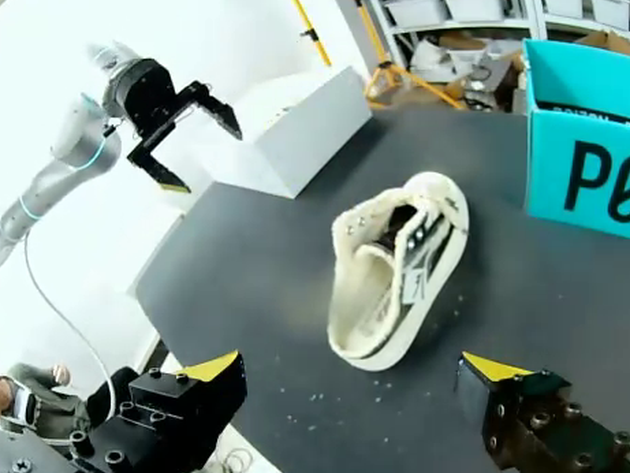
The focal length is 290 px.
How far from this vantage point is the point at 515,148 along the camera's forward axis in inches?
14.59

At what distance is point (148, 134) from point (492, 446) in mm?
403

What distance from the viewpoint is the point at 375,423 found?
0.787 ft

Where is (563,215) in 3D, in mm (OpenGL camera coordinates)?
(297, 33, -253)

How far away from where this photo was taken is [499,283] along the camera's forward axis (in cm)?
26.6

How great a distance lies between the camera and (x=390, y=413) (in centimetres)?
24.0

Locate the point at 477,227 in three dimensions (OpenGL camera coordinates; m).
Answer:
(0.203, 0.014, -0.323)

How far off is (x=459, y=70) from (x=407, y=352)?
2349 millimetres

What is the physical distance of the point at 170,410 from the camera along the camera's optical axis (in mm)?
66

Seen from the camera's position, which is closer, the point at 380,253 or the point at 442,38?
the point at 380,253

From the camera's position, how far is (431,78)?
6.894 feet

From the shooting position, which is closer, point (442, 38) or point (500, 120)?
point (500, 120)

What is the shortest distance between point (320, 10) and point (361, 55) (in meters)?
0.525

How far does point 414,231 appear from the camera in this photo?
25.6 cm

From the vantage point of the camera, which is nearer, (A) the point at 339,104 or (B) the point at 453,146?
(B) the point at 453,146

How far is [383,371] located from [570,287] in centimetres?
22.9

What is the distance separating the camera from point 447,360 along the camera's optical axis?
0.808ft
